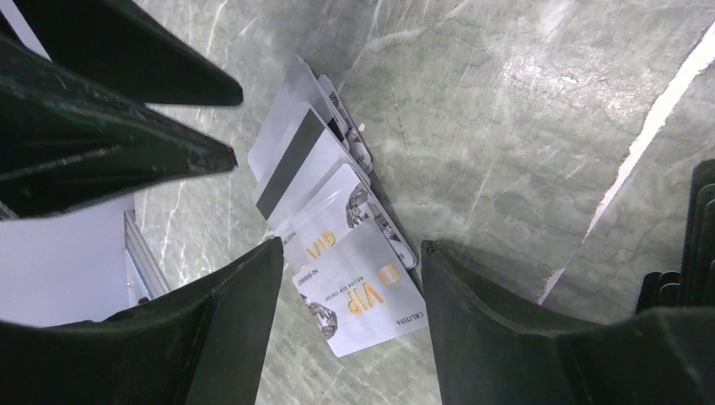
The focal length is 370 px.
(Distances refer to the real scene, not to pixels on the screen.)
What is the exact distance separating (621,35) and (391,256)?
113 millimetres

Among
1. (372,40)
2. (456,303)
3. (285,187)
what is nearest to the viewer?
(456,303)

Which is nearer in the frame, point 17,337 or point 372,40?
point 17,337

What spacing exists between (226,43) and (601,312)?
10.32 inches

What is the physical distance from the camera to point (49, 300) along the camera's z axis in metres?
0.565

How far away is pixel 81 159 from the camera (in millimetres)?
133

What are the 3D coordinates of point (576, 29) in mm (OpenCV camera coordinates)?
(60, -48, 103)

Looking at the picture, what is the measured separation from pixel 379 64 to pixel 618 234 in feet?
0.358

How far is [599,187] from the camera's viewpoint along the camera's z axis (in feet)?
0.344

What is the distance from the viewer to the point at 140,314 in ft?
0.247

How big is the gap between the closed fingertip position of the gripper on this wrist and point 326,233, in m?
0.043

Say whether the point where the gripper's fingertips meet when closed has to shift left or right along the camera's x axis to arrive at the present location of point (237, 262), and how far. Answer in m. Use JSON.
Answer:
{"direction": "left", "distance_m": 0.034}

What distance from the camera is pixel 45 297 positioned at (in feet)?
1.834

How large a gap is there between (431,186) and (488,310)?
0.251 feet

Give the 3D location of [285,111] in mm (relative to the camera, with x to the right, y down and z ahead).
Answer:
(-45, -51, 208)

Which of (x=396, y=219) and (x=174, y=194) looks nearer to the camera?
(x=396, y=219)

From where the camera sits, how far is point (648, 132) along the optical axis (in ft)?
0.311

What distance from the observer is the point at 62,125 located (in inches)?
4.76

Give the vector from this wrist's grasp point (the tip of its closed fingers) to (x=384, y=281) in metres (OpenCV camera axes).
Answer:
(0.016, 0.019, 0.023)

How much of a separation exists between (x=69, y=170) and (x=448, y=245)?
14.9 cm

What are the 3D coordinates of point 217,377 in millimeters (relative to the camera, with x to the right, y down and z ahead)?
(-34, 41, 85)

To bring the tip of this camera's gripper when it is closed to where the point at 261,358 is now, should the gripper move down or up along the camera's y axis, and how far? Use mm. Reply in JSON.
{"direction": "down", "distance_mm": 33}

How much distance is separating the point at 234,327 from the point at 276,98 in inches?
5.99

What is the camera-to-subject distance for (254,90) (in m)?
0.234

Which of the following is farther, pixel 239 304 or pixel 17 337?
pixel 239 304

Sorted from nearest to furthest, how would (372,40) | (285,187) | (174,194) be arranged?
(372,40) → (285,187) → (174,194)

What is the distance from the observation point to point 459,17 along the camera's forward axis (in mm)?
127
